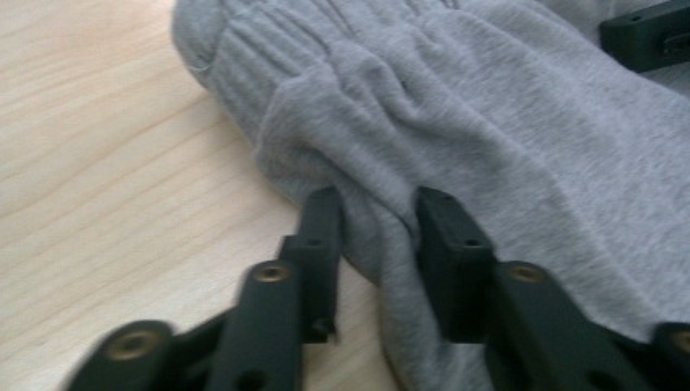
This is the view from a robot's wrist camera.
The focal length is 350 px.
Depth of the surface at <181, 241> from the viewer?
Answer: Close to 10.8 cm.
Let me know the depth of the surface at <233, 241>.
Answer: The camera is 11.0 cm from the surface at <233, 241>.
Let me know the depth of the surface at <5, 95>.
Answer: It's roughly 11.9 cm from the lens.
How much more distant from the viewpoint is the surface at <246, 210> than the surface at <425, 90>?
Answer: Roughly 2.1 cm farther from the camera.
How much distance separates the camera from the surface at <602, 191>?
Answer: Maybe 10.3 cm.
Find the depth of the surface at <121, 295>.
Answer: Roughly 10.0 cm.
